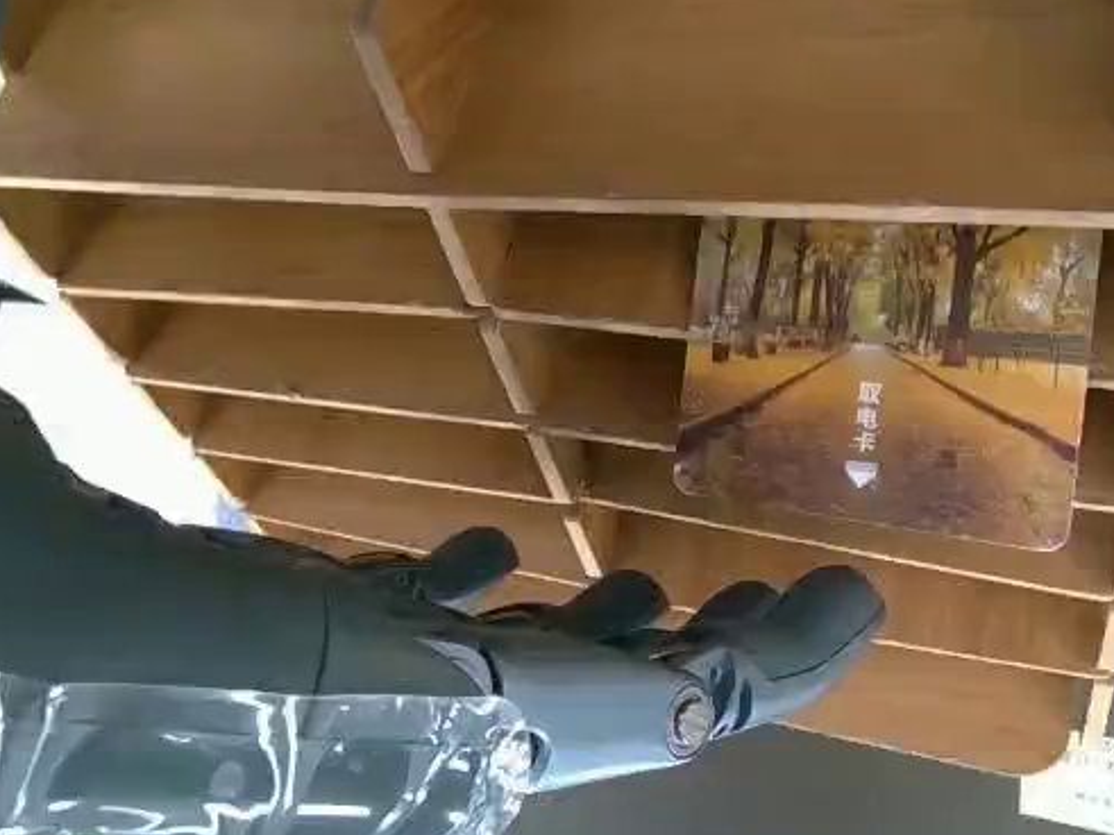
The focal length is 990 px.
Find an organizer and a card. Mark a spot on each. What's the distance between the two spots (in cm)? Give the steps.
Organizer: at (407, 69), depth ≈ 13.2 cm
Card: at (895, 350), depth ≈ 13.3 cm
Gap across the image ≈ 7.6 cm
Depth gap = 13.3 - 13.2 = 0.1 cm
Total distance = √(gap across the image² + depth gap²) = √(7.6² + 0.1²) = 7.6 cm
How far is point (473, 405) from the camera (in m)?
0.18
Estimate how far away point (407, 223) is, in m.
0.17
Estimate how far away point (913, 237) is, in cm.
13.2
